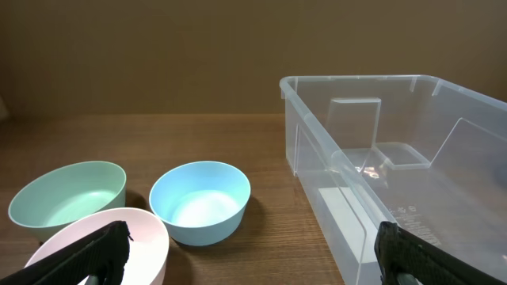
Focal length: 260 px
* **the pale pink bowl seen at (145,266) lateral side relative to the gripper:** Left.
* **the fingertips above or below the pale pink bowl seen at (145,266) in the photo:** Above.
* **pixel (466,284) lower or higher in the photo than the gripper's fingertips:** Lower.
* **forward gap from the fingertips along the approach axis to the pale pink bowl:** 11 cm.
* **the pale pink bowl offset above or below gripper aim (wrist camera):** Down: 16 cm.
